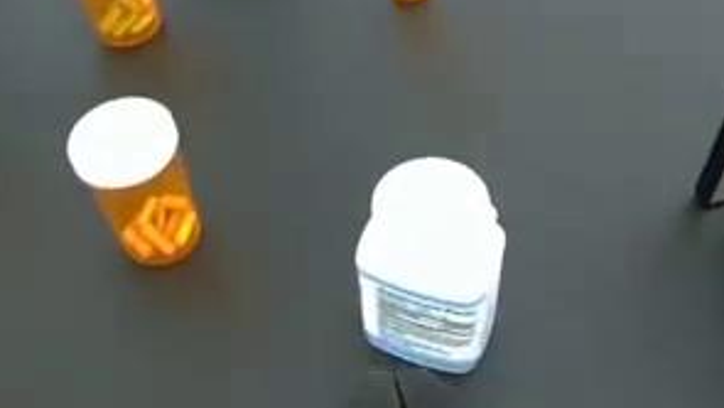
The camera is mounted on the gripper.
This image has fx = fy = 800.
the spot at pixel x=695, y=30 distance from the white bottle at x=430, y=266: 25.1cm
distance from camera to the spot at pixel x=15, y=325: 34.8cm
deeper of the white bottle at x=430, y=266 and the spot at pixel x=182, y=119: the spot at pixel x=182, y=119
